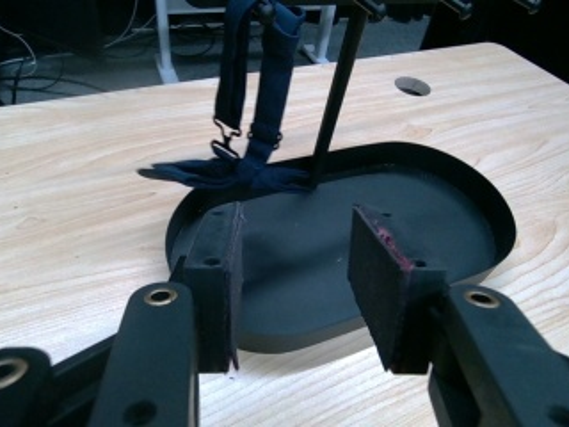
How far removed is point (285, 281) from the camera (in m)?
0.298

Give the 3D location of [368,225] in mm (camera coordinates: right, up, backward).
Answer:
(20, -3, -93)

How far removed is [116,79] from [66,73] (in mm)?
208

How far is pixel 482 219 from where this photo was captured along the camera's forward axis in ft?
1.228

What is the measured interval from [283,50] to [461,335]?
6.62 inches

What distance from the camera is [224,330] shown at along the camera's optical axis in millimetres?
76

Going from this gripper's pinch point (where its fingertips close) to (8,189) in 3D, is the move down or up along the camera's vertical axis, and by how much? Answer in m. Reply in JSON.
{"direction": "up", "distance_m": 0.029}

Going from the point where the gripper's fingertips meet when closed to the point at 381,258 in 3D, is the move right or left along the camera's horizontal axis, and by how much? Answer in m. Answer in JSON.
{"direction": "right", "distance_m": 0.019}

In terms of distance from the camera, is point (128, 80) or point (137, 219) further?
point (128, 80)

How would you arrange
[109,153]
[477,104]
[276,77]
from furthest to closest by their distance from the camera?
[477,104], [109,153], [276,77]

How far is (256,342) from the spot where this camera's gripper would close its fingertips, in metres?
0.153

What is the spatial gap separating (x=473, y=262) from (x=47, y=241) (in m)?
0.352

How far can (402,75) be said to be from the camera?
1.810 feet

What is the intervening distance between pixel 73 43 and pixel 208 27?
765 millimetres

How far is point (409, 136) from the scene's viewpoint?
0.455m

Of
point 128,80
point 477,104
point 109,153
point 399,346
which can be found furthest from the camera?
point 128,80

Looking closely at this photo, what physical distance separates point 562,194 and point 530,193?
0.036 m

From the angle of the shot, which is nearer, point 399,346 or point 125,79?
point 399,346

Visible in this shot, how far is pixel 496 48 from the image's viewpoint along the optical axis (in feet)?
2.162

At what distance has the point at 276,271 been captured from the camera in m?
0.303

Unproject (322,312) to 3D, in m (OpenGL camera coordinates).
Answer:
(0.028, -0.072, -0.286)

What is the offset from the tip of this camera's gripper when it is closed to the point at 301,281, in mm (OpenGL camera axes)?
(10, -45, -186)

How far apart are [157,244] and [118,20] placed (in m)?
1.847

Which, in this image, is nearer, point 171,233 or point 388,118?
point 171,233

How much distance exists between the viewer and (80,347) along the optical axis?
243 mm

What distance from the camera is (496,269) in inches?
13.34

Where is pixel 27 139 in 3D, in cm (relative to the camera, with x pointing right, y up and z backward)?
(-25.5, 7.3, -36.5)
